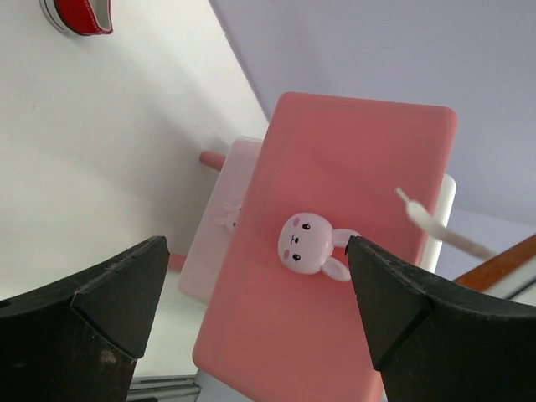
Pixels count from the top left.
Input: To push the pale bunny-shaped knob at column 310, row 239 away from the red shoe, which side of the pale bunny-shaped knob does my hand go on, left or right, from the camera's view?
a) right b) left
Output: b)
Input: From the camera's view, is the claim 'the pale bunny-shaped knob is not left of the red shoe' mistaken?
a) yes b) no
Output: b)
